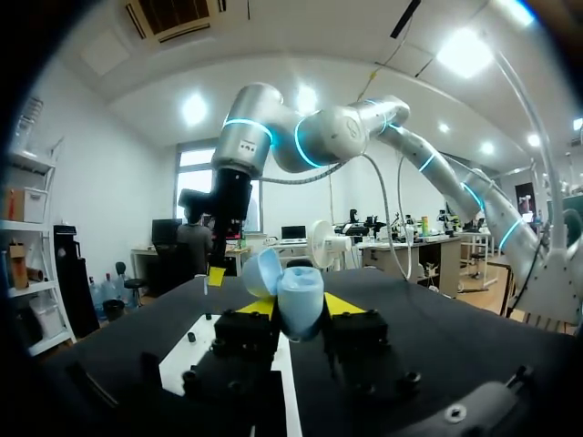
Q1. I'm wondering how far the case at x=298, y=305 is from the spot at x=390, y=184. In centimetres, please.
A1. Best guess: 323 centimeters.

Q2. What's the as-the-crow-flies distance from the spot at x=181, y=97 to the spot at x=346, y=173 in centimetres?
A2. I'd say 254 centimeters.

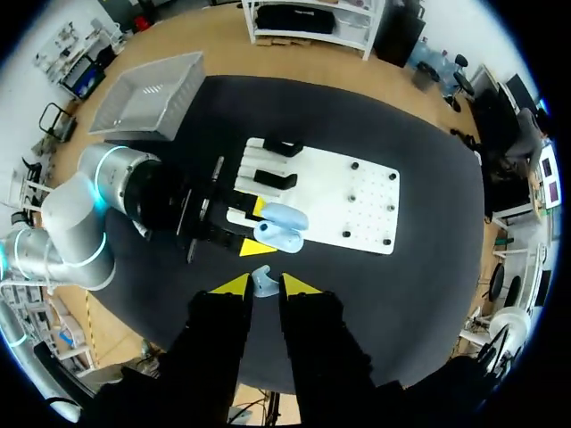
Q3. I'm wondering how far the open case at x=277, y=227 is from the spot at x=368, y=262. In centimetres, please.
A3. Best guess: 20 centimeters.

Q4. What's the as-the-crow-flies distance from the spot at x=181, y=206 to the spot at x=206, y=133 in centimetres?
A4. I'd say 22 centimeters.

